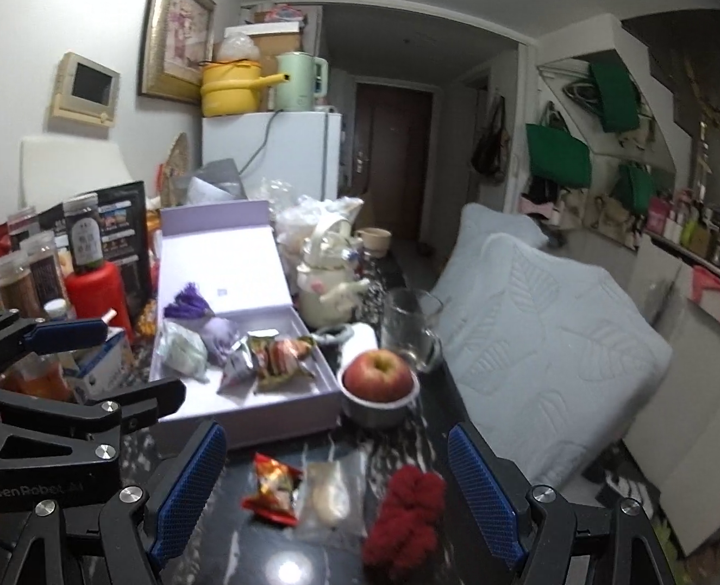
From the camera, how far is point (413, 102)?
3515mm

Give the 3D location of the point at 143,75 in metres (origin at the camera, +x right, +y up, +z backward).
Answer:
(-0.584, 0.642, -0.649)

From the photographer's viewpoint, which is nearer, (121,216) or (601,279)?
(601,279)

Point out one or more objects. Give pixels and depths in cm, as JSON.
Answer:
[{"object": "lavender box", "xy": [258, 418], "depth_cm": 33.1}]

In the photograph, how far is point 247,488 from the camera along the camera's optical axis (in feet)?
0.932

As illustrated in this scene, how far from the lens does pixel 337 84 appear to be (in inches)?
132.00

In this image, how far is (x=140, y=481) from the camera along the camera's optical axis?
0.258 m

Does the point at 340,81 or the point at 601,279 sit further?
the point at 340,81

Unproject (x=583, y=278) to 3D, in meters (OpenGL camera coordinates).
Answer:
(0.367, 0.034, -0.461)

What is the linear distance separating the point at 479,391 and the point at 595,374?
0.230m

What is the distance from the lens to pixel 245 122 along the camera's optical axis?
104.9 centimetres

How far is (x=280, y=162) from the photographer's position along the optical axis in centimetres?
112.4

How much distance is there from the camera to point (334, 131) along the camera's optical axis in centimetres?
110.3

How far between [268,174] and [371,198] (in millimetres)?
2979

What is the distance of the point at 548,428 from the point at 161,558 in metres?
0.465

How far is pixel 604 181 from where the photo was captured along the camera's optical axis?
1800mm

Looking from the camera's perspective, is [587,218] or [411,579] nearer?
[411,579]

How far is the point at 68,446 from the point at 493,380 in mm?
563
